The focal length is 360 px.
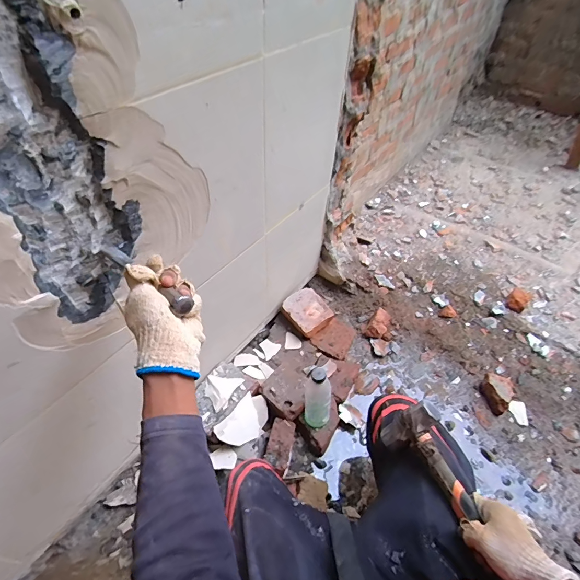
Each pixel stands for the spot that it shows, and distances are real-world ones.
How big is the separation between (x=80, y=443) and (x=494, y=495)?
32.54 inches

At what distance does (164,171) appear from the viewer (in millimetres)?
477

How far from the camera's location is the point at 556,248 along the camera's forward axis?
127.9 cm

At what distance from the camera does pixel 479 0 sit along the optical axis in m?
1.428

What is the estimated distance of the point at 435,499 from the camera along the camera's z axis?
0.534 metres

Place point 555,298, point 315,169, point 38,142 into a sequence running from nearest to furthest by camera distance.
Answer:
point 38,142 → point 315,169 → point 555,298

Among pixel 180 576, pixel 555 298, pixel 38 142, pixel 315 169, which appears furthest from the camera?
pixel 555 298

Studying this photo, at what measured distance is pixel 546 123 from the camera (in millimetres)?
1824

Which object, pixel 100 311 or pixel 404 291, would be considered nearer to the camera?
pixel 100 311

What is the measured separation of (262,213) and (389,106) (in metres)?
0.778

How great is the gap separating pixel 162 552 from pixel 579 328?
1.203 m

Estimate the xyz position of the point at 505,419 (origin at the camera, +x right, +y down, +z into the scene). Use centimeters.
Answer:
(52.9, 32.0, 89.2)

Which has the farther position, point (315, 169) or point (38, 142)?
point (315, 169)

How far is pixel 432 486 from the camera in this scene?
550 millimetres

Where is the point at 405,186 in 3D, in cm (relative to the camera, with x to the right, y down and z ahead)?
(47.7, -42.8, 149.4)

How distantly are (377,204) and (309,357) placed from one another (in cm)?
73.1

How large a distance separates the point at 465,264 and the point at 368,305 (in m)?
0.376

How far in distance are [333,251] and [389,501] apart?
0.672m

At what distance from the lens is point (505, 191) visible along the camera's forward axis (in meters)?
1.509

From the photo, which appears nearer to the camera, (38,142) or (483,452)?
(38,142)

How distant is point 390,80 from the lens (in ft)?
3.663

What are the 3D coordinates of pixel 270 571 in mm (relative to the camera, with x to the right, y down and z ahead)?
(-27, 391, 504)

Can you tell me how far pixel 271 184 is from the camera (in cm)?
69.6
